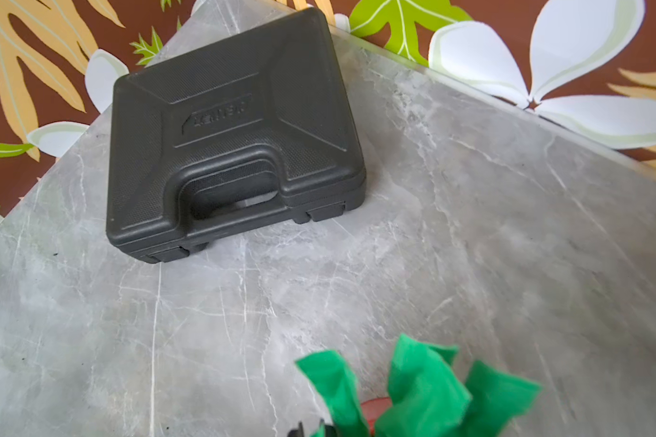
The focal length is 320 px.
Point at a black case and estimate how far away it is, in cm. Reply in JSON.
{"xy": [233, 125], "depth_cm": 28.1}
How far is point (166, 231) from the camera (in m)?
0.276
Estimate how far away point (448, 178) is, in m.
0.296
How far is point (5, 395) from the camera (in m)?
0.327
